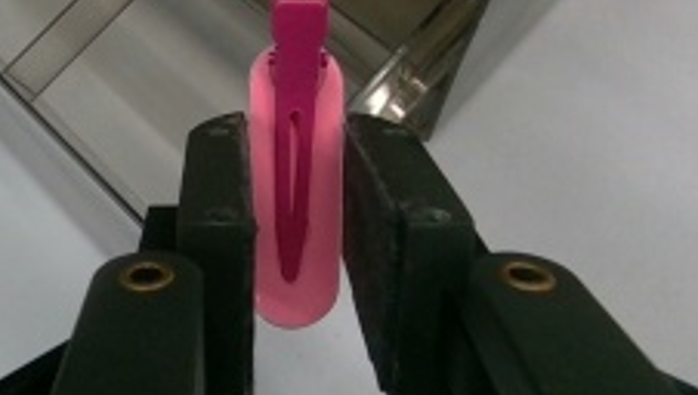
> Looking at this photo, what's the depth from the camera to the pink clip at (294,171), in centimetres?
9.6 centimetres
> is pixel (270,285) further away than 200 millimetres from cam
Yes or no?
no
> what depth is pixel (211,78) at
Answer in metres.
0.204 metres
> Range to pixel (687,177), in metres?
0.201 metres
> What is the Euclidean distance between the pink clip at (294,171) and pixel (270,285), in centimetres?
1.7 centimetres
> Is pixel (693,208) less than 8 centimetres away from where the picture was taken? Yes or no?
no
